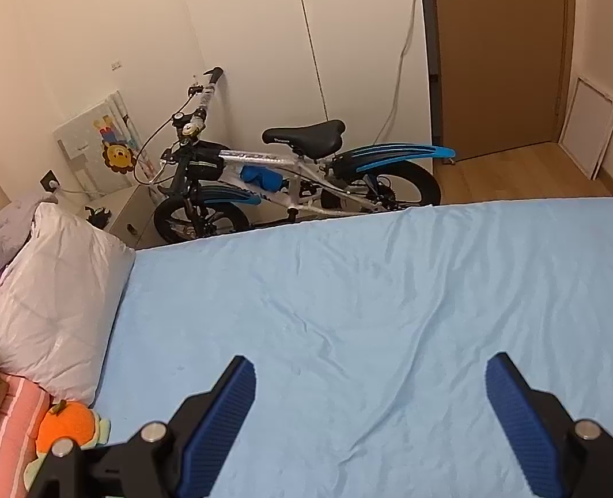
> Which is farther from the spot the photo was taken from, the light blue bedsheet at [397, 297] or the spot at [254, 87]?
The spot at [254, 87].
> I'm wondering how far the spot at [546, 249] is from the light blue bedsheet at [397, 297].
About 0.338 m.
> Roughly how far is the spot at [497, 209] from the spot at [204, 287] in the actual scene?
About 0.704 m.
> How far into the scene is the spot at [546, 249], counting from the camera?
About 0.608 m.
> Compute the norm of the vector from the spot at [153, 457] to the spot at [380, 375].
About 0.512 m.
> Which one is closer to the lens, the spot at [446, 257] or the spot at [204, 287], in this image?
The spot at [446, 257].
> Guess how far the spot at [153, 457] is from the lens.
About 0.071 m.
